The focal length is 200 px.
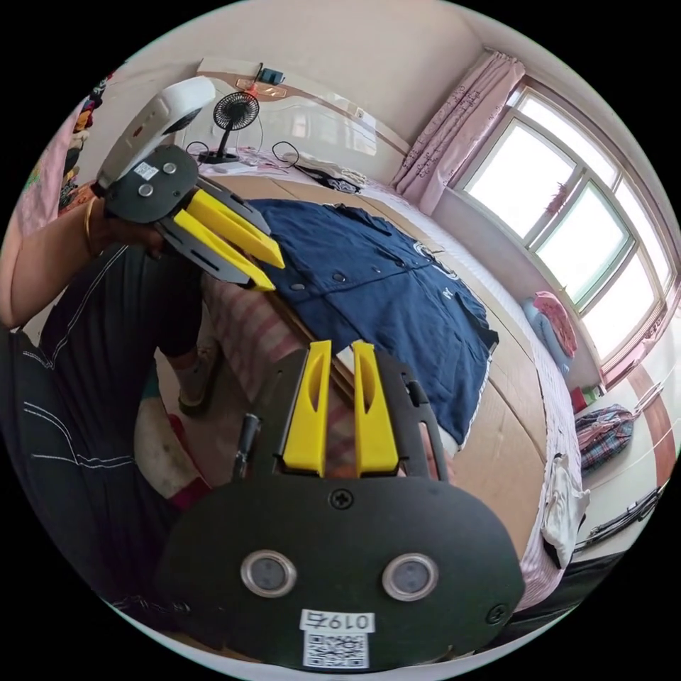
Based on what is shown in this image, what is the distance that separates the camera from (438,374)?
0.291 metres

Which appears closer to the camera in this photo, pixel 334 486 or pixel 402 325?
pixel 334 486

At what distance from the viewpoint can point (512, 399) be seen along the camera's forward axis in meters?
0.376

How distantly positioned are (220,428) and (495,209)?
3113mm

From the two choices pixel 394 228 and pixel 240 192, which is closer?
pixel 240 192

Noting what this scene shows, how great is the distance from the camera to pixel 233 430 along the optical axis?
2.212 ft

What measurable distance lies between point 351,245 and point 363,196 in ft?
2.789

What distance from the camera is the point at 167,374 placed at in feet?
2.188

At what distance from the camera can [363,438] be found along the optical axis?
67 mm

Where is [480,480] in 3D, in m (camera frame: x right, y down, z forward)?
(0.211, 0.207, 0.217)

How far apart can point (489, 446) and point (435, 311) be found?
297mm

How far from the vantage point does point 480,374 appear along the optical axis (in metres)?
0.344

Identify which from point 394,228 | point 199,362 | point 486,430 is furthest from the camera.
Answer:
point 394,228

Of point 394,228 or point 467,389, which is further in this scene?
point 394,228

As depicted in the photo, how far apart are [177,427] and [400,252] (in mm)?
981

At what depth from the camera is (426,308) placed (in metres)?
0.400

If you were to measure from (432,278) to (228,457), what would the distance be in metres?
0.935

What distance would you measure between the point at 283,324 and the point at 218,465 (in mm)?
674

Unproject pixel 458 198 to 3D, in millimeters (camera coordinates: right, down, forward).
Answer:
(1299, -1619, 1644)

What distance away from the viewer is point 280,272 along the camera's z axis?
0.289 meters

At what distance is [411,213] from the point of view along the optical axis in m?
1.415

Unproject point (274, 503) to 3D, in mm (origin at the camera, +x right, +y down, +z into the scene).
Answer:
(-18, 43, 42)

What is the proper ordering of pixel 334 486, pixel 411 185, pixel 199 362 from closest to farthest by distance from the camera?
pixel 334 486 → pixel 199 362 → pixel 411 185
